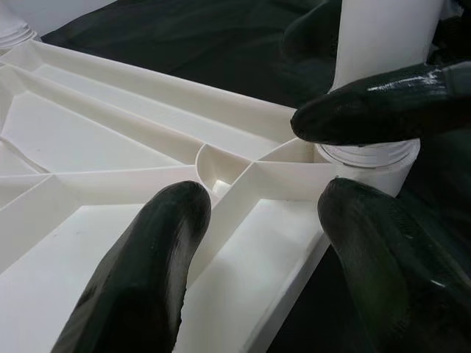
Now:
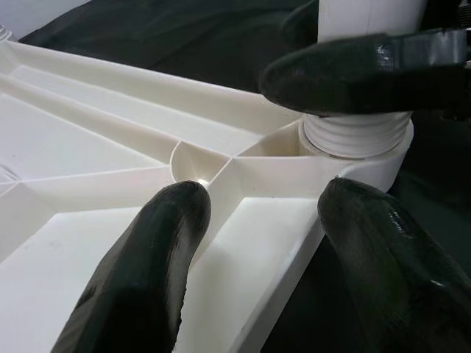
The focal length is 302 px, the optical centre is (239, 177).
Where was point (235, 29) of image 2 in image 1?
[245, 43]
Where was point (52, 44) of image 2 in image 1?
[69, 47]
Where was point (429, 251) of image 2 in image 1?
on the gripper
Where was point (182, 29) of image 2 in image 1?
[195, 41]
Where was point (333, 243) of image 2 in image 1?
on the gripper
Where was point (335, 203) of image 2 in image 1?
on the gripper
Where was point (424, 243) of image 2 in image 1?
on the gripper
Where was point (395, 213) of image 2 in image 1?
on the gripper
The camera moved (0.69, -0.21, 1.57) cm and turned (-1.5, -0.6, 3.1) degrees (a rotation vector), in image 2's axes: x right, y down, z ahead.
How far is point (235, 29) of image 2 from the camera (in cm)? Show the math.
Same point in image 1: (245, 43)
Lens distortion: small
With the camera's turn undone = (245, 43) rotated by (1.5, 0.6, -3.1) degrees = (241, 33)
Shift in x = 241 − 235 = 6 px, too small to triangulate
Depth by eye ≈ 33.7 cm
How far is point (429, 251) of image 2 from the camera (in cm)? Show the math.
Same point in image 1: it moves with the camera, so can't triangulate
Depth by eye ≈ 6.0 cm
